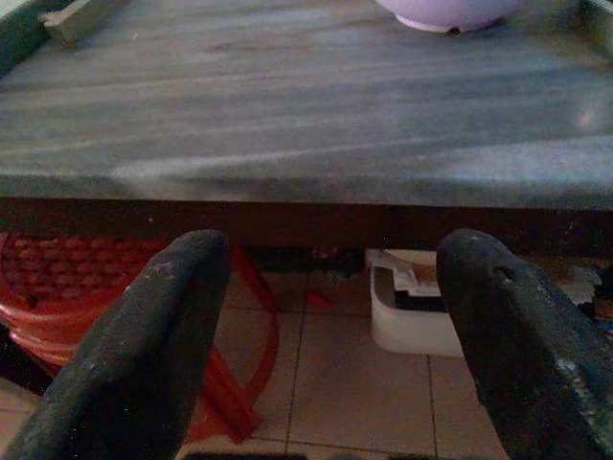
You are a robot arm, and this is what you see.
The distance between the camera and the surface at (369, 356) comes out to 84.6 centimeters.
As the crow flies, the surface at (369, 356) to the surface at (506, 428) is 81.8 centimeters.
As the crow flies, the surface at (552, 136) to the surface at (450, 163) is 4.8 centimeters.
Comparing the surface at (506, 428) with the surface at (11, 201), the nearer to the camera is the surface at (506, 428).
